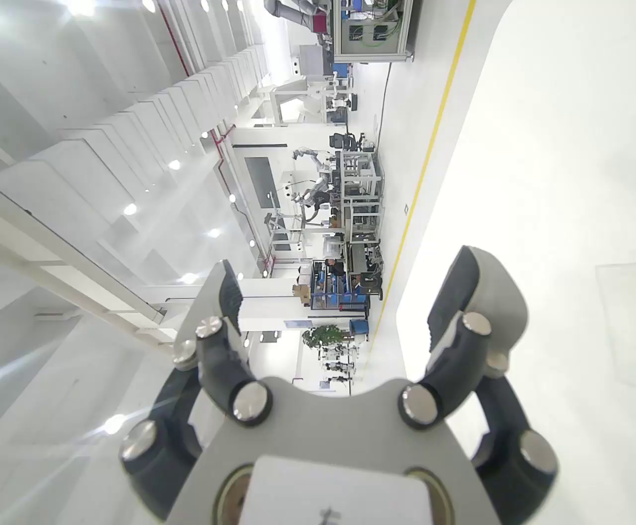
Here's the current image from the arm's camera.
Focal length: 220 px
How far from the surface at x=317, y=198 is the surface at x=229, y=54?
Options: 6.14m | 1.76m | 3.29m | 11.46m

6.14m

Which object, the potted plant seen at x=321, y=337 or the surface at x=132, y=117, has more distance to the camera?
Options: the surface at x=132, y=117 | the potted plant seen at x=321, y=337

the potted plant seen at x=321, y=337

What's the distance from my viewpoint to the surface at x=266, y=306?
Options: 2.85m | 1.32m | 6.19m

6.19m

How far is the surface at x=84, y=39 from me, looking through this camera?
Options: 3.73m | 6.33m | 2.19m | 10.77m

3.73m

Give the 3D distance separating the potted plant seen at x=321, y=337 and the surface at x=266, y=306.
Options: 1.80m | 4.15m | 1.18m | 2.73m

1.80m

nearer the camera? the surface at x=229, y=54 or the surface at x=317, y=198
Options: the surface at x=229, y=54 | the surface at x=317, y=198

the surface at x=317, y=198

